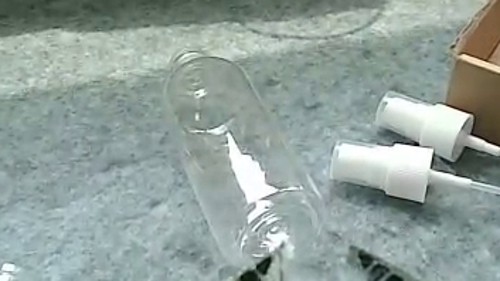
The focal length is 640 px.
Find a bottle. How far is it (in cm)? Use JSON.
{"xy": [261, 205], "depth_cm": 26.4}
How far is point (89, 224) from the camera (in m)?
0.250
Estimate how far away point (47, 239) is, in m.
0.244
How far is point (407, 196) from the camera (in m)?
0.263
